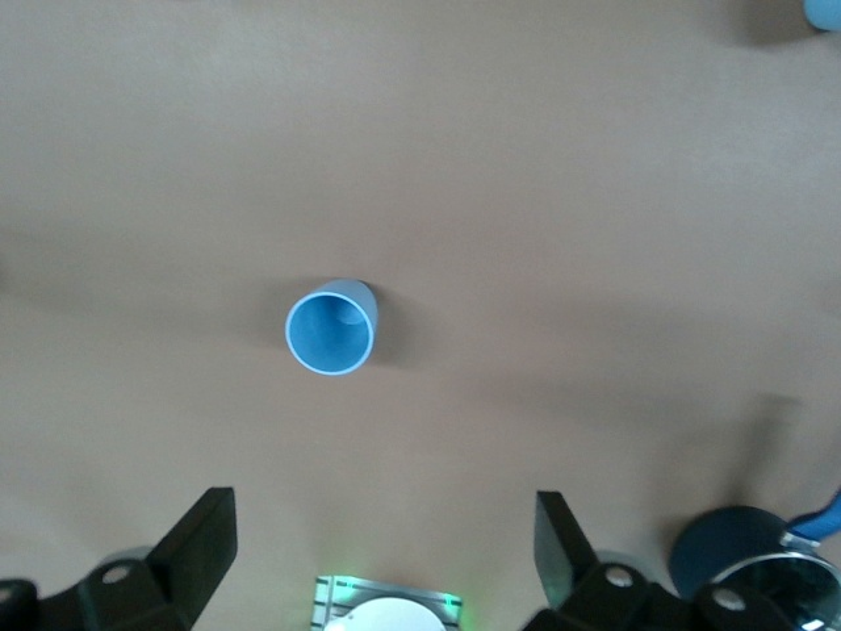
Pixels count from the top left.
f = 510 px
Query: Gripper needs to go left or right to reach the blue cup seen at (331, 325)?
Result: Left.
Query: how far do the fingers have to go forward to get to the blue cup seen at (331, 325)
Result: 377 mm.
